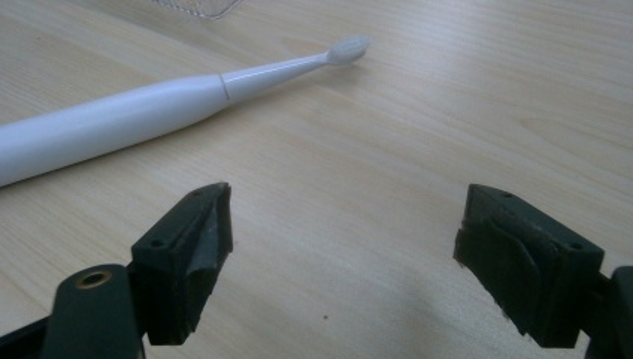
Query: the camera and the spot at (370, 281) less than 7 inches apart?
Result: yes
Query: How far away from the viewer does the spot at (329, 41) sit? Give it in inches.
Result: 8.2
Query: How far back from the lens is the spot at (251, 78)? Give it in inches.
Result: 6.6
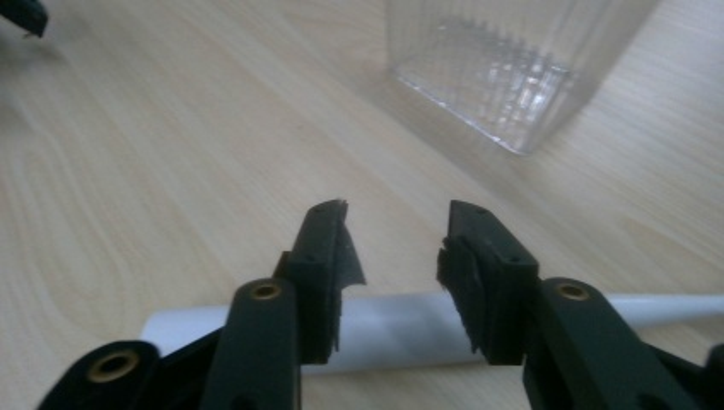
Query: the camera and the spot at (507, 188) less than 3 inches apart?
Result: no
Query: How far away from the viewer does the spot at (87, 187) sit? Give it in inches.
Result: 7.2
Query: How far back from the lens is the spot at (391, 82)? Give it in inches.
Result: 8.5
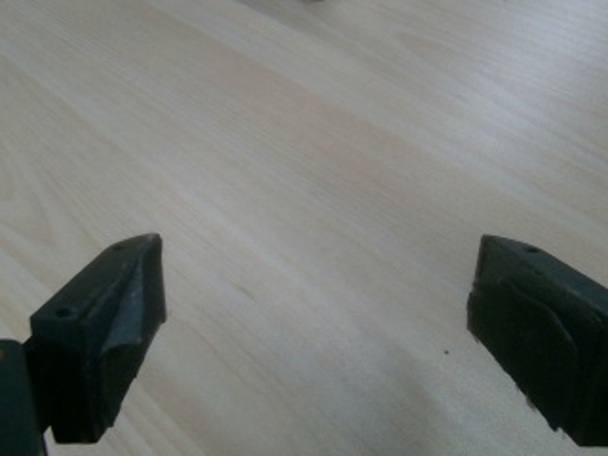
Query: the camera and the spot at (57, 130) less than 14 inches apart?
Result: yes
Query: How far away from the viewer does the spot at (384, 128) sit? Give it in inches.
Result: 7.3
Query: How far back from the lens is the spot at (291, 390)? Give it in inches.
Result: 5.0
